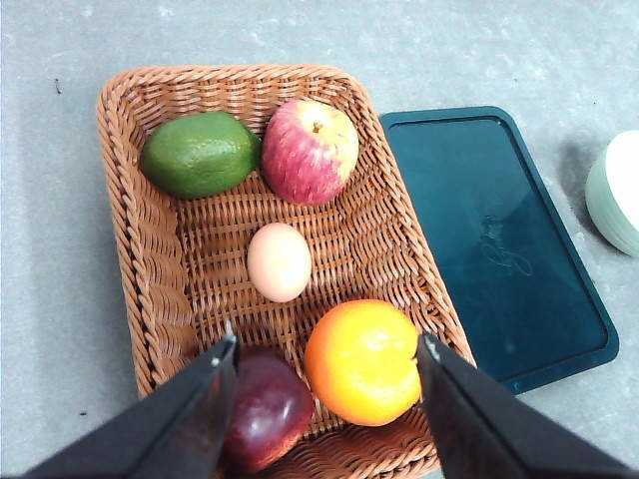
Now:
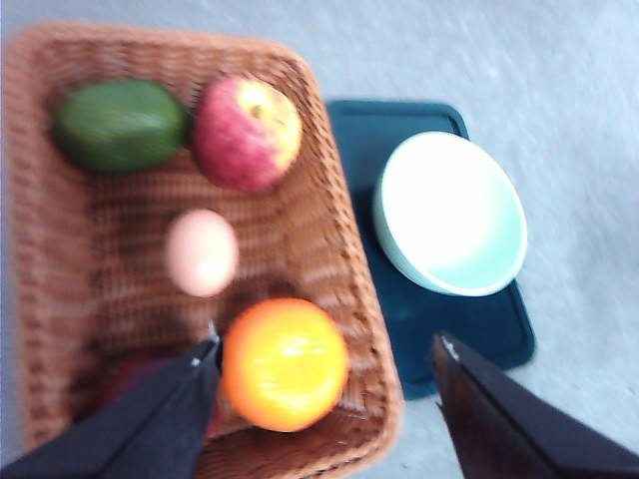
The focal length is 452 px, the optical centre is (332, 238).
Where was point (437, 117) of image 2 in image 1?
[487, 119]
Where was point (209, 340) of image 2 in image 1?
on the gripper
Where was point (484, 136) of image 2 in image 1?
[537, 134]
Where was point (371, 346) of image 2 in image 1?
[448, 340]
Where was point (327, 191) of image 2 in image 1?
[389, 195]
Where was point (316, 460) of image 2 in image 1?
[408, 452]
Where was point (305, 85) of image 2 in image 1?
[357, 100]
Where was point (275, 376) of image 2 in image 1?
[359, 370]
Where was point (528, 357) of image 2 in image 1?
[613, 354]
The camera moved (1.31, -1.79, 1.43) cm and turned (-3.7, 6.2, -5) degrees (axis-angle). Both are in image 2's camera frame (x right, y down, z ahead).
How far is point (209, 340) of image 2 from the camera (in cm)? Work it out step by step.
Same point in image 1: it moves with the camera, so can't triangulate
Depth by eye ≈ 12.3 cm
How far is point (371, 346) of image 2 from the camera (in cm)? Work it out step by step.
Same point in image 1: (448, 340)
Lens distortion: small
Without the rotation = (448, 340) rotated by (3.7, -6.2, 5) degrees = (388, 315)
Disparity in y = 315 − 346 = -31 px
Pixels from centre = 315 − 238 = 77 px
Depth = (focal length × move down − pixels from centre × move ahead) ÷ disparity = (452 × (-1.79) − 77 × 1.43) ÷ (-31) = (-809.08 − 110.11) ÷ (-31) = -919.19 ÷ (-31) = 29.7 cm
